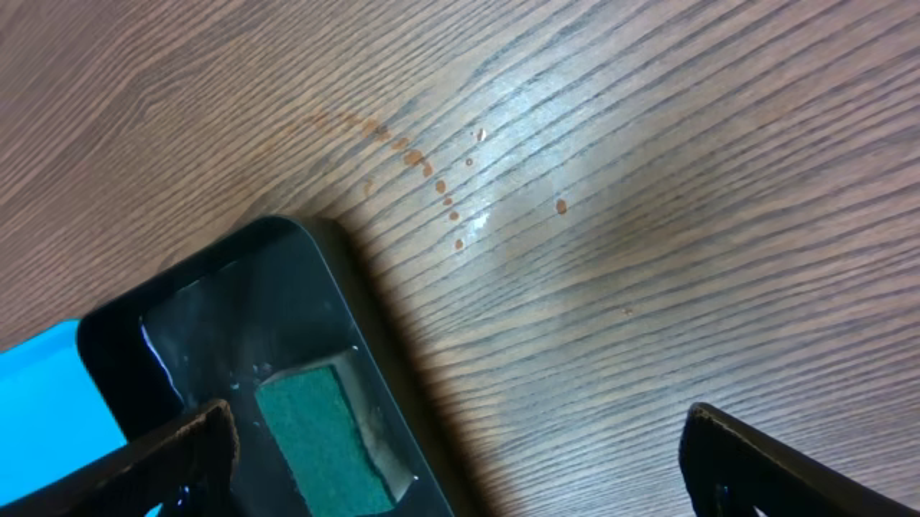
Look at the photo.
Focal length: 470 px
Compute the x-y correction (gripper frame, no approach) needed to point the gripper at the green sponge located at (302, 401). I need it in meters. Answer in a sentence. To line the gripper up with the green sponge located at (302, 401) in its own frame, it should move 0.086 meters left and 0.110 meters down.
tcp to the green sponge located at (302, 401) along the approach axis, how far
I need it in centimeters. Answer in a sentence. The forward distance from the fingertips along the gripper's axis to the green sponge located at (302, 401) is 13.0 centimeters.
